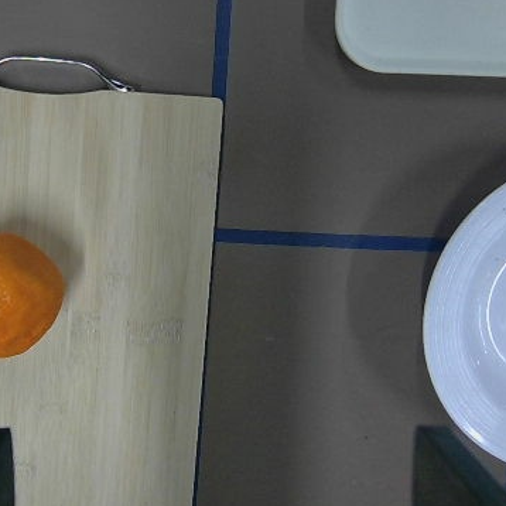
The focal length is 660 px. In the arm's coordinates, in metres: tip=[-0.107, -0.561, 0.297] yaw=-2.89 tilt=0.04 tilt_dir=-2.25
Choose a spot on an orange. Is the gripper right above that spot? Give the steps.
Orange: pixel (2, 294)
Where the gripper would land: (164, 254)
Gap right in the picture ≈ -0.099 m
Gap up in the picture ≈ -0.011 m
Picture right, in the arm's axes = (cos(yaw), sin(yaw)) = (cos(-2.89), sin(-2.89)) = (-0.969, -0.249)
Picture up, in the arm's axes = (-sin(yaw), cos(yaw)) = (0.249, -0.969)
Move = gap right × picture right + gap up × picture up = -0.099 × (-0.969, -0.249) + (-0.011) × (0.249, -0.969) = (0.093, 0.035) m
New position = tip + move = (-0.107, -0.561) + (0.093, 0.035) = (-0.014, -0.526) m
Length of the move = √(0.093² + 0.035²) = 0.099 m
Lined up (within 0.02 m)? 0.099 ≥ 0.02, so no
